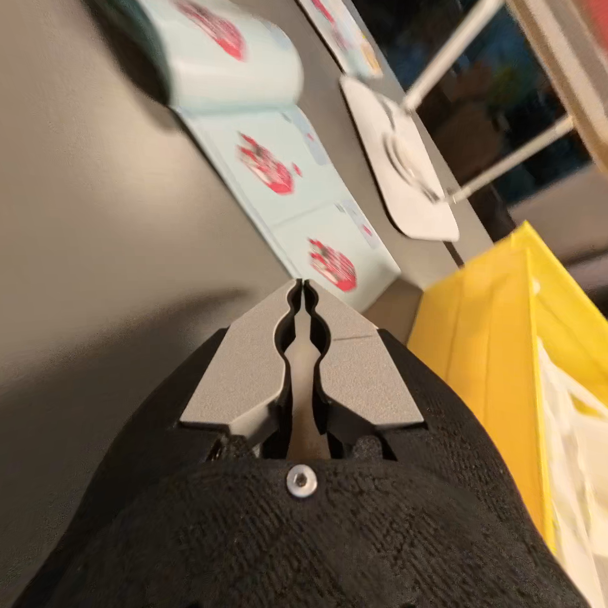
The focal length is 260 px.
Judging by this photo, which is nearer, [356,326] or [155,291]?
[356,326]

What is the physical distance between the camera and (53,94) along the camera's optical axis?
13.7 centimetres

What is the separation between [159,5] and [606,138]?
1.110ft

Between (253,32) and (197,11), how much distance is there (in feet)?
0.15

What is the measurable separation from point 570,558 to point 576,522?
17 mm

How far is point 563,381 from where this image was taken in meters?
0.22

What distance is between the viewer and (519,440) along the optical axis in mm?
109

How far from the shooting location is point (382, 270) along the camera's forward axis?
0.25 meters

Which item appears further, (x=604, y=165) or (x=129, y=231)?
(x=604, y=165)

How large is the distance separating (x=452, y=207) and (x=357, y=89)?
220 mm

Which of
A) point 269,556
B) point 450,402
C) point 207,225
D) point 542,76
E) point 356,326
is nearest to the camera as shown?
point 269,556

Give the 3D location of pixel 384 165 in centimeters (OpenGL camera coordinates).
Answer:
(9.8, 16.9, -31.1)

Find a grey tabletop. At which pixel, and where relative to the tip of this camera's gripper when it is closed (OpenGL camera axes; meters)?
[98, 164], offset (-0.112, 0.063, 0.014)

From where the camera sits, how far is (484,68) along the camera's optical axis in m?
2.25

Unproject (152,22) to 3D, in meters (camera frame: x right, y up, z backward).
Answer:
(-0.087, 0.162, -0.147)

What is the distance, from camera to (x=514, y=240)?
0.677 feet

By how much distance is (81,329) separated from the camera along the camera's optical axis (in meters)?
0.12

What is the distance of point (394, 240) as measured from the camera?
281mm
